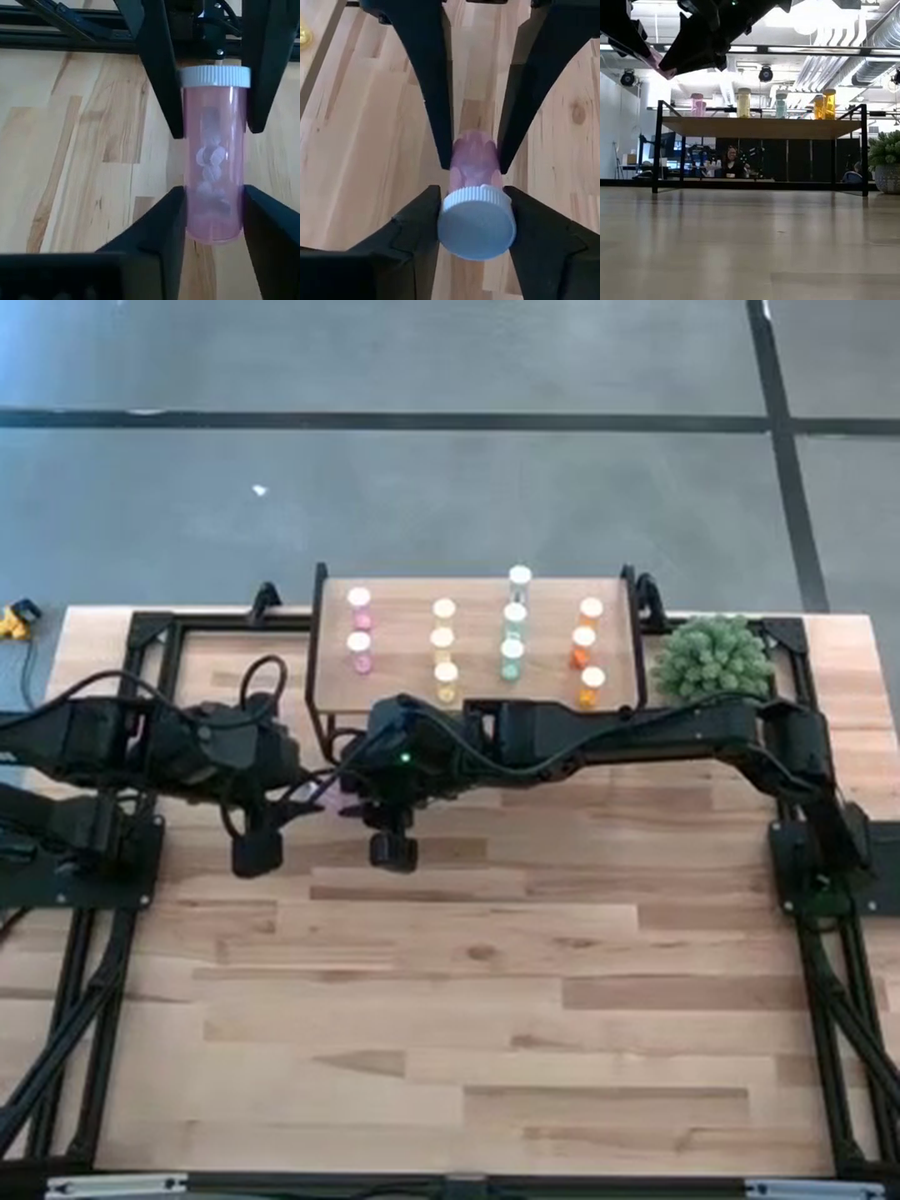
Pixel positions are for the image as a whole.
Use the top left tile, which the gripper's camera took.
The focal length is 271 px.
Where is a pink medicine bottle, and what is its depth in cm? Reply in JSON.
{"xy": [212, 167], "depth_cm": 10.2}
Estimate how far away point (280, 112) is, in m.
0.36
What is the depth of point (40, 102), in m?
0.35
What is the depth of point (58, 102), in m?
0.35
